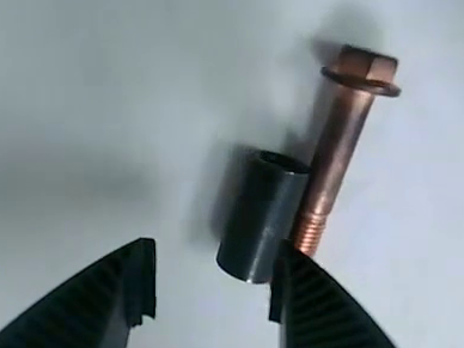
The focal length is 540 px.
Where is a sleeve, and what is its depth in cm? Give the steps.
Pixel: (263, 215)
Edges: (239, 279), (281, 154)
Size in the image = sqrt((281 - 239)^2 + (279 - 154)^2) = 132 px
Real size: about 3.6 cm
Depth = focal length * real size / size in the image = 540 * 3.6 / 132 = 14.7 cm
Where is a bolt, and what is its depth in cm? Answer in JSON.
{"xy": [341, 140], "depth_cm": 14.2}
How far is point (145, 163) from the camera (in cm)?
15.3
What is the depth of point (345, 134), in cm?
14.2
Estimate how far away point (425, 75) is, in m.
0.146
